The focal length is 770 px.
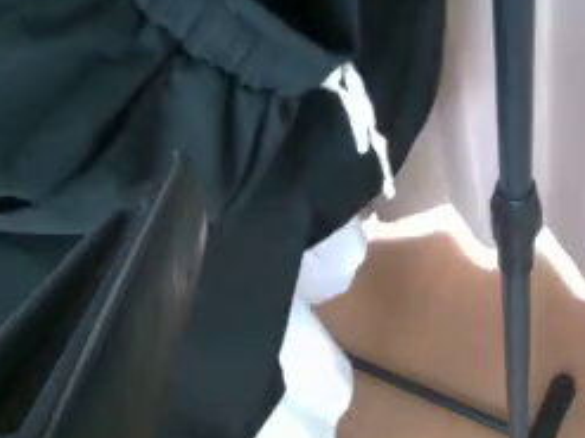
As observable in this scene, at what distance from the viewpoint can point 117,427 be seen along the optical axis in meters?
0.11

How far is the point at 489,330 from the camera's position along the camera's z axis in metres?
1.29

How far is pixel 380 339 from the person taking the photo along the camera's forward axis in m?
1.34

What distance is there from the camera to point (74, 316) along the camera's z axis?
4.08 inches

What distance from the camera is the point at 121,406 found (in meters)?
0.11

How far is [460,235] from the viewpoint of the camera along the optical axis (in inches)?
55.87

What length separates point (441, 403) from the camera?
4.075 feet
